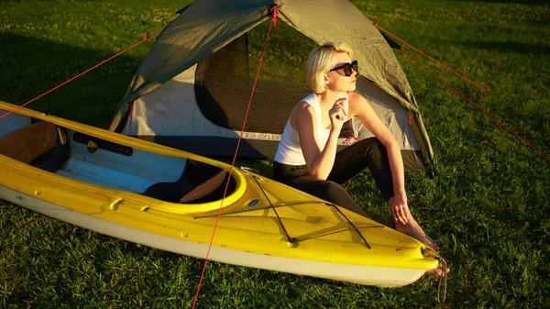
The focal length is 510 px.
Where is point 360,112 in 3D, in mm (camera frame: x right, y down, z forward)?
(658, -324, 3908)

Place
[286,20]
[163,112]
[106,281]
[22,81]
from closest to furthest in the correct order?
1. [106,281]
2. [286,20]
3. [163,112]
4. [22,81]

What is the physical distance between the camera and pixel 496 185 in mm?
4977

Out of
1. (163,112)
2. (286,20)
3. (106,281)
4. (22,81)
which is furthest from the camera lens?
(22,81)

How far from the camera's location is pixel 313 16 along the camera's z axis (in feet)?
15.0

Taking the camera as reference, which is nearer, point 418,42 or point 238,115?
point 238,115

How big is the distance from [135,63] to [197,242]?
556cm

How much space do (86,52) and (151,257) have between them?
19.4 ft

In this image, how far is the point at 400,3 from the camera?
16328mm

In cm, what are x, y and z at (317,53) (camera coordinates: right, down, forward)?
(30, -71, 359)

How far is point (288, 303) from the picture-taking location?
3316 millimetres

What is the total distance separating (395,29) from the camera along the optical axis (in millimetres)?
11836

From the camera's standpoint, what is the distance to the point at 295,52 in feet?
21.1

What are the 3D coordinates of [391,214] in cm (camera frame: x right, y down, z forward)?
(92, 47, 402)

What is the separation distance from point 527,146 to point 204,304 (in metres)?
4.44

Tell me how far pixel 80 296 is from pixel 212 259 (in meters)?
0.89

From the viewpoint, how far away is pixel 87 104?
6551mm

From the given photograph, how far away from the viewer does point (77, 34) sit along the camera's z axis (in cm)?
955

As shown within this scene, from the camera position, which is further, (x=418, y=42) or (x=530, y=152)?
(x=418, y=42)

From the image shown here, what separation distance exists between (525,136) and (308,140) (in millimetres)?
3889

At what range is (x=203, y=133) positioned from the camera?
546cm

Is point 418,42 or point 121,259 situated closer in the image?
point 121,259

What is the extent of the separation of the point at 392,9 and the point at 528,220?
460 inches
